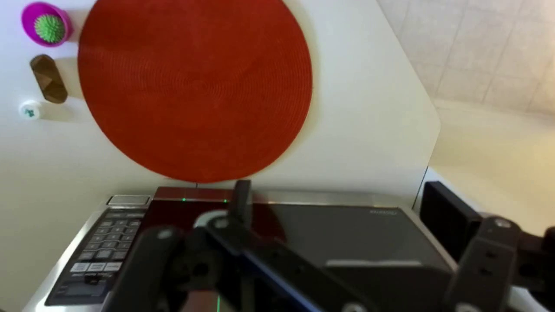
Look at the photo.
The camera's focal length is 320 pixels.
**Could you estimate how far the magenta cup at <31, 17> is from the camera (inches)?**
17.9

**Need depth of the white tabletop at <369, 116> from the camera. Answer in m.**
0.589

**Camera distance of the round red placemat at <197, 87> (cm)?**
53.1

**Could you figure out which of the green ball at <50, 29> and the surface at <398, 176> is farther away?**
surface at <398, 176>

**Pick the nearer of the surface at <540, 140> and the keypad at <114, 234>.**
keypad at <114, 234>

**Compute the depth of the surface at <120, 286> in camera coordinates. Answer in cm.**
8.5

